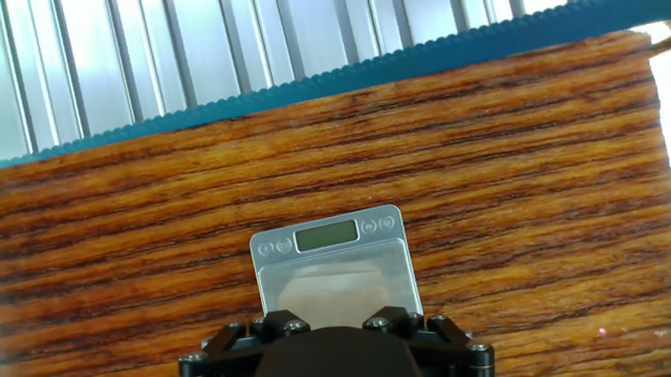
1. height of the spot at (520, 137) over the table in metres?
About 0.000 m
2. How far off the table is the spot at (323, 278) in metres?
About 0.020 m
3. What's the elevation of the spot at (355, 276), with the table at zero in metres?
About 0.017 m
